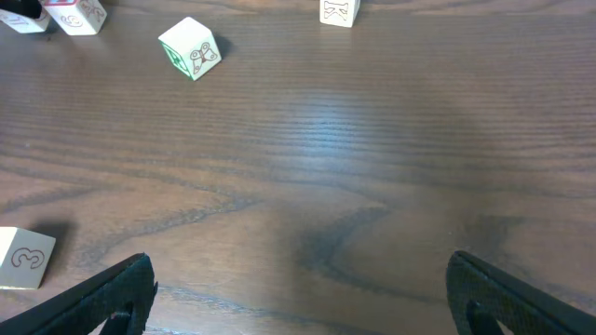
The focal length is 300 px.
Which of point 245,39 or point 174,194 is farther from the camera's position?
point 245,39

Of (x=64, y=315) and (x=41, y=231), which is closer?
(x=64, y=315)

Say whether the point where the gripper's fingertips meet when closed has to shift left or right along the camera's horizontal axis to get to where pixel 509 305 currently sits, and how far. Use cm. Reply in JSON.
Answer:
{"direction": "right", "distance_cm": 4.7}

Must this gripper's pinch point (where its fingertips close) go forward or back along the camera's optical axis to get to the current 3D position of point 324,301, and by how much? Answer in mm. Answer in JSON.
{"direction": "forward", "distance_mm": 69}

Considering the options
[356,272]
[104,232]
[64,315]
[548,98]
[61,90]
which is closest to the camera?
[64,315]

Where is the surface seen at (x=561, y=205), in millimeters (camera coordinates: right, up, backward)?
(157, -23, -177)

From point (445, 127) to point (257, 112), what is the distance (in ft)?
0.435

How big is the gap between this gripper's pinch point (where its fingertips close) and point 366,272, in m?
0.087

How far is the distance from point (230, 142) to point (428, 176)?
0.134 metres

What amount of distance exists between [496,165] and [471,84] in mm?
67

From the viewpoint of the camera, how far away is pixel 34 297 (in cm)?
17.5

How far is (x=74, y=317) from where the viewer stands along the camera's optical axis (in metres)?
0.066

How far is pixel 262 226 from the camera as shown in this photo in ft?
0.605

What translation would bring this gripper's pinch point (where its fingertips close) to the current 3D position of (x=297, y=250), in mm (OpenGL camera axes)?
(2, -15, -82)

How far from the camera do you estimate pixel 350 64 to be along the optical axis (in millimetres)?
238

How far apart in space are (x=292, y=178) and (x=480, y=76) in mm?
160

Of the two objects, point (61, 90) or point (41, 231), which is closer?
point (41, 231)

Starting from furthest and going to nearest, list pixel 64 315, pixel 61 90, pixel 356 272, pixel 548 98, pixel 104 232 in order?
pixel 61 90, pixel 548 98, pixel 104 232, pixel 356 272, pixel 64 315

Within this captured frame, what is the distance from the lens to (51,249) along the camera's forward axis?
0.612 ft

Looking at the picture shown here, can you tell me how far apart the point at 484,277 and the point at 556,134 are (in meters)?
0.181

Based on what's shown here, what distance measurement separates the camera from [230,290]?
169mm

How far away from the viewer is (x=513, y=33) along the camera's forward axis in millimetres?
240

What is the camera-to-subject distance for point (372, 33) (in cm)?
25.2

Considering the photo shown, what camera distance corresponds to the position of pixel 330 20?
0.257 meters

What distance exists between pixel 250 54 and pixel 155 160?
0.115 metres

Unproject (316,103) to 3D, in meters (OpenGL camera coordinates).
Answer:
(0.015, 0.046, -0.223)

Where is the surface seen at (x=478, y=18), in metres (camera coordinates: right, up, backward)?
(0.153, 0.124, -0.251)
